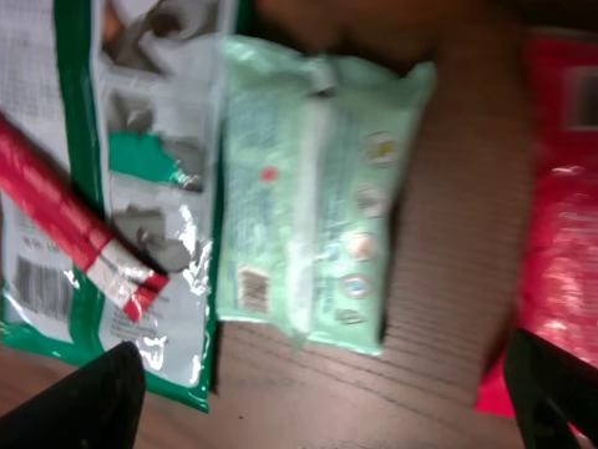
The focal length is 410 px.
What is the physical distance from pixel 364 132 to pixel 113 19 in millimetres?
114

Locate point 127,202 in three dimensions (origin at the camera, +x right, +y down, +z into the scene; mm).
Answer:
(-82, -10, 196)

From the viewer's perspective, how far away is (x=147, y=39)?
0.166m

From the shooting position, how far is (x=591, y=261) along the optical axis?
5.27 inches

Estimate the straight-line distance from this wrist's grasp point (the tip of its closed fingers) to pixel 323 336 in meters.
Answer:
0.090

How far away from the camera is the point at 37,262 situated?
0.223 m

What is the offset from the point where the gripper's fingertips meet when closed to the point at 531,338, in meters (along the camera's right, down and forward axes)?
(0.046, -0.010, -0.011)

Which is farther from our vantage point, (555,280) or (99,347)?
(99,347)

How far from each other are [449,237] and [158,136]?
13.3 cm

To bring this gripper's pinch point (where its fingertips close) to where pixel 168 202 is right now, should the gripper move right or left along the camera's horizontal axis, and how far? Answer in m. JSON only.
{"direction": "left", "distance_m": 0.063}

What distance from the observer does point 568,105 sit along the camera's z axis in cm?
12.8

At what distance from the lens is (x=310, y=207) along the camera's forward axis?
6.21 inches

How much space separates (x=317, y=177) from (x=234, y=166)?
0.117 ft

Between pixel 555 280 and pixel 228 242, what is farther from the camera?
pixel 228 242

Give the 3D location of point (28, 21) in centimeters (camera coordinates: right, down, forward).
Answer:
(-12.0, -9.0, 18.3)

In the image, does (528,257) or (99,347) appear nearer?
(528,257)

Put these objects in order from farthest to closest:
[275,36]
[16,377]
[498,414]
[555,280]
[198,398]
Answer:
1. [16,377]
2. [198,398]
3. [498,414]
4. [275,36]
5. [555,280]

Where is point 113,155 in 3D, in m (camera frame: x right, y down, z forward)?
(-0.085, -0.032, 0.189)

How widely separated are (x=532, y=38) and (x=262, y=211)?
0.382 ft

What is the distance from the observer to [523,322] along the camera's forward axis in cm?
15.9

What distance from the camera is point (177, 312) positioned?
21.1 cm

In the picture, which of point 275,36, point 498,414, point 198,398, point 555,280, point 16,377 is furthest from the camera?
point 16,377

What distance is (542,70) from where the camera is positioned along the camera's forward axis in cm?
13.3

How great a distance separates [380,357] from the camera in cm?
19.9

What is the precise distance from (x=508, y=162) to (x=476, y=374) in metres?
0.100

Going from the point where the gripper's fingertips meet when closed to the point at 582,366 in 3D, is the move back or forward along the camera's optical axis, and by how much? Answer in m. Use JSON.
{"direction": "back", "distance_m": 0.024}

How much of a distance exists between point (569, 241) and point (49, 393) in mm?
153
